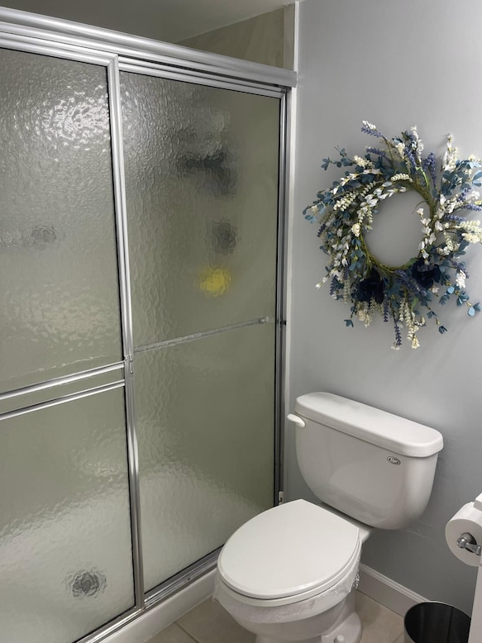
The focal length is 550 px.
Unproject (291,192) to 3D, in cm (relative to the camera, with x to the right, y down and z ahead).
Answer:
(19, -49, 205)

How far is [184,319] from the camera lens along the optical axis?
1834 mm

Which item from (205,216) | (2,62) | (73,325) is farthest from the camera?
(205,216)

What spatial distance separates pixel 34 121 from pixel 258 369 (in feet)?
3.94

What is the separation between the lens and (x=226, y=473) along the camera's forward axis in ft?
6.97

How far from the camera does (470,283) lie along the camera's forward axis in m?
1.63

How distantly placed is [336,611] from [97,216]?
1.34 metres

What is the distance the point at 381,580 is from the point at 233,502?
2.04ft

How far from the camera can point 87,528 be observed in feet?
5.55

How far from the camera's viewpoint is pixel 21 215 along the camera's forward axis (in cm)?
136

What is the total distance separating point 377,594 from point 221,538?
24.6 inches

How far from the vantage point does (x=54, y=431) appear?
1.55 metres

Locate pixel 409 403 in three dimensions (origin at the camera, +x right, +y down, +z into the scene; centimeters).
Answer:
(57, 28, 186)

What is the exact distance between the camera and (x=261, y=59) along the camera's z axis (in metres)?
2.03

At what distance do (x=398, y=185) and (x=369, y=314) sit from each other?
43 centimetres

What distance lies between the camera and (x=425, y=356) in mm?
1786

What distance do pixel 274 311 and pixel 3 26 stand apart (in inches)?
51.1

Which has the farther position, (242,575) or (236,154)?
(236,154)

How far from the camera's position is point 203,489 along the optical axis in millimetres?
2049

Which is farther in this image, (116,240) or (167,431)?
(167,431)

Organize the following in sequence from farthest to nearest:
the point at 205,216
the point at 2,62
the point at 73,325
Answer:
the point at 205,216
the point at 73,325
the point at 2,62

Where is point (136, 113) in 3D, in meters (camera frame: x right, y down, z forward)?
(-0.30, -0.60, 1.56)
